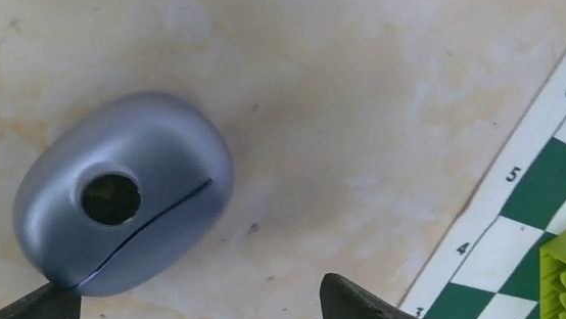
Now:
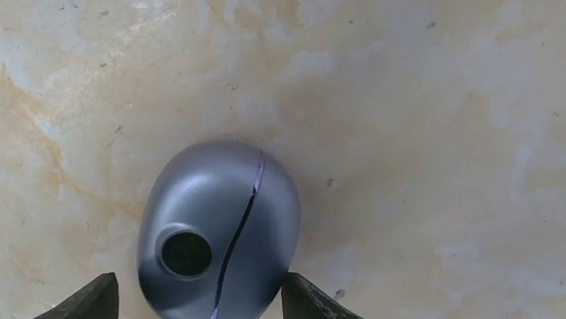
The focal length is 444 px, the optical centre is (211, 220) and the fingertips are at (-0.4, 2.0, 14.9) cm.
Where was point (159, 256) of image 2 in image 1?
[79, 199]
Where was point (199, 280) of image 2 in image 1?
[121, 230]
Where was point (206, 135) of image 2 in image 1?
[128, 44]
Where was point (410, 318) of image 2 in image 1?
[317, 248]
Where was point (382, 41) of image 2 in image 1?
out of view
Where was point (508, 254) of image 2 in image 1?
[398, 184]
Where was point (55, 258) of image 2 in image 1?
out of view
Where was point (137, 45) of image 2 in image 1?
out of view
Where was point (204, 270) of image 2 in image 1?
[127, 219]
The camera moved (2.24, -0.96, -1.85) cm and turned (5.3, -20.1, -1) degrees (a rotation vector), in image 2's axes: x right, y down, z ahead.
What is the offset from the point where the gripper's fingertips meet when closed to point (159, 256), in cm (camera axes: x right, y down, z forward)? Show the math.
Match in image 1: (79, 199)
Lens distortion: small
Corrected for the turn = (79, 199) rotated by (-5.3, 20.1, 1) degrees = (239, 240)
Disparity in x = 239 - 159 = 80 px
Pixels from centre = 239 - 211 = 28 px
Depth = (focal length × move right - pixels from centre × move ahead) / disparity = (444 × 2.24 - 28 × (-1.85)) / 80 = (994.56 - (-51.8)) / 80 = 1046.36 / 80 = 13.1 cm
Right of the camera = (x - centre x) × depth / focal length = (159 - 211) × 13.1 / 444 = -1.5 cm
Down from the camera = (y - centre y) × depth / focal length = (256 - 220) × 13.1 / 444 = 1.1 cm
Offset = (right, down, depth) - fingertips = (-1.5, 1.1, 13.1) - (-0.4, 2.0, 14.9) = (-1.1, -0.9, -1.8) cm
Between the fingers? no
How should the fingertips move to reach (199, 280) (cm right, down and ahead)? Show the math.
Match in image 1: (121, 230)
Lens distortion: small
Corrected for the turn = (121, 230) rotated by (-5.3, 20.1, 1) degrees = (278, 271)
Disparity in x = 278 - 199 = 79 px
Pixels from centre = 278 - 211 = 67 px
Depth = (focal length × move right - pixels from centre × move ahead) / disparity = (444 × 2.24 - 67 × (-1.85)) / 79 = (994.56 - (-123.95)) / 79 = 1118.51 / 79 = 14.2 cm
Right of the camera = (x - centre x) × depth / focal length = (199 - 211) × 14.2 / 444 = -0.4 cm
Down from the camera = (y - centre y) × depth / focal length = (280 - 220) × 14.2 / 444 = 1.9 cm
Offset = (right, down, depth) - fingertips = (-0.4, 1.9, 14.2) - (-0.4, 2.0, 14.9) = (0.0, -0.1, -0.7) cm
Between the fingers? yes
